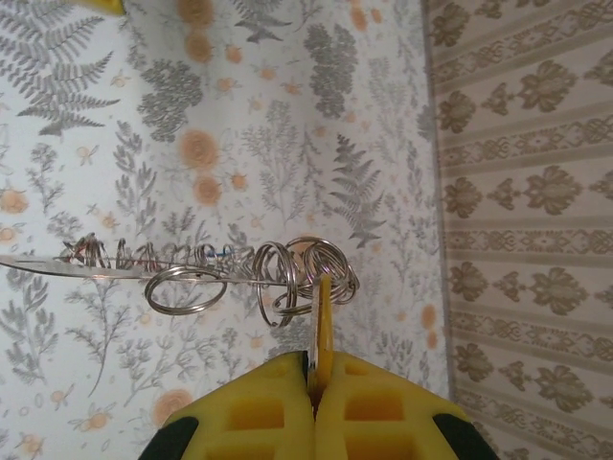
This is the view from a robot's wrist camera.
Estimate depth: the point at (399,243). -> 22.2 in
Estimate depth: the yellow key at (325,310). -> 3.3 in
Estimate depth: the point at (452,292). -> 25.9 in
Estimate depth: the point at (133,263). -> 13.5 in
